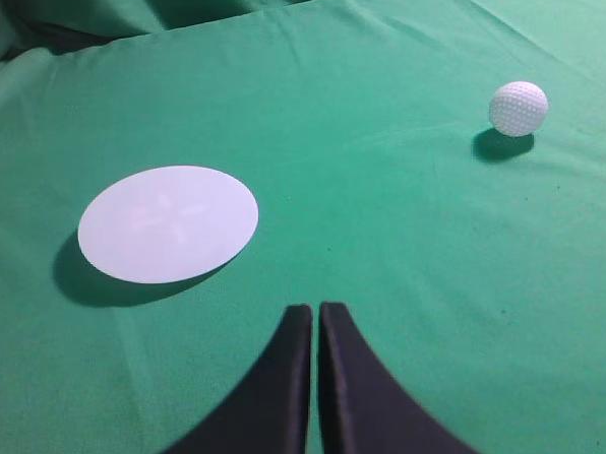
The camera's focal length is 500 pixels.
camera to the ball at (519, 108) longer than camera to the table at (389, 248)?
Yes
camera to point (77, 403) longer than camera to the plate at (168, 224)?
No
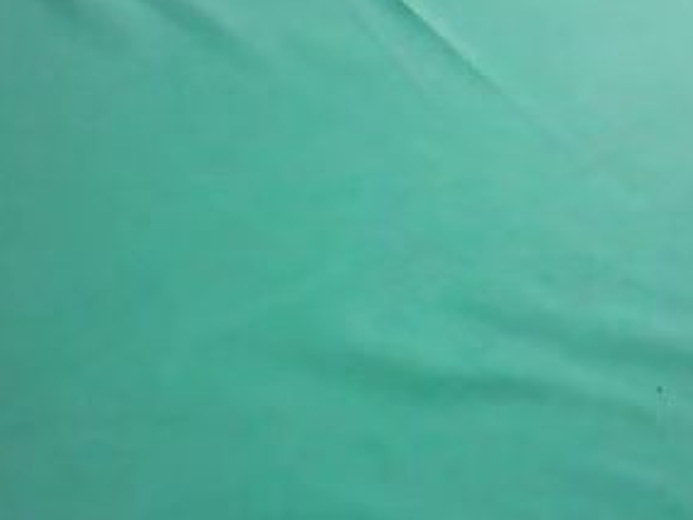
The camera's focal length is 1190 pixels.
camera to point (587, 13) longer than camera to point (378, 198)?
Yes
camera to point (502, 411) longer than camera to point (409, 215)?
No
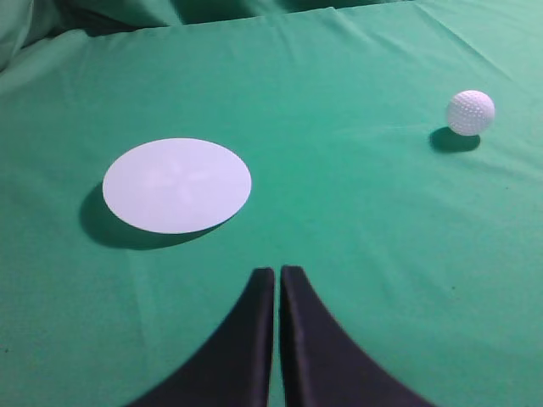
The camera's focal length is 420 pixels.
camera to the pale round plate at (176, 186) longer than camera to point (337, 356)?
Yes
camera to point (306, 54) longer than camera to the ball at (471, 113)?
Yes
